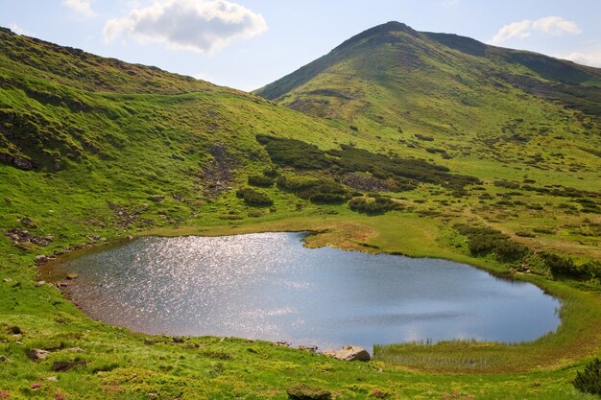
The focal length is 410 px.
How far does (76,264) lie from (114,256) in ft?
18.2

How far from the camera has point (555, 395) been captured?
22656mm

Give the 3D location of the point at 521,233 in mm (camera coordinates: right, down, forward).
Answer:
(37802, 5740, 69500)

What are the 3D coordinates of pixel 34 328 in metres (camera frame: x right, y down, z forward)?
(-20.00, 9.66, 30.55)

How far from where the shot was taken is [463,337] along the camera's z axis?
3884 centimetres

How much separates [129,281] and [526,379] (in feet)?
143

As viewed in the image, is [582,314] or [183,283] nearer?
[582,314]

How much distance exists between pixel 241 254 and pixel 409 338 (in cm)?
3201

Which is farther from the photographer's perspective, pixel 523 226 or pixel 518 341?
pixel 523 226

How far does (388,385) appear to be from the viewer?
2638cm

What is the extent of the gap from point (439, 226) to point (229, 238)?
39.6m

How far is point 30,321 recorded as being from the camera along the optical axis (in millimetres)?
32375

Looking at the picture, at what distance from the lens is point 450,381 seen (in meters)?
28.8

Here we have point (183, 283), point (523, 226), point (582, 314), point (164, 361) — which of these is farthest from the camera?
point (523, 226)

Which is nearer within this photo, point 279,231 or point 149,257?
point 149,257

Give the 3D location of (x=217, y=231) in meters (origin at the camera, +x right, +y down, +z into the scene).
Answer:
(-15.60, 5.95, 76.44)

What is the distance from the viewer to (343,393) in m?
24.0

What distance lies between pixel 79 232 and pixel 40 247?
8472 mm

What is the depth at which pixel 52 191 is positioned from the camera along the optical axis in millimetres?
73500

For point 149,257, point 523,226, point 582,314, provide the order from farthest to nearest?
1. point 523,226
2. point 149,257
3. point 582,314

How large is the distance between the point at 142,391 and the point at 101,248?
47.9 m

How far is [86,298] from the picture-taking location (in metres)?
45.2

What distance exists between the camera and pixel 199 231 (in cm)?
7569
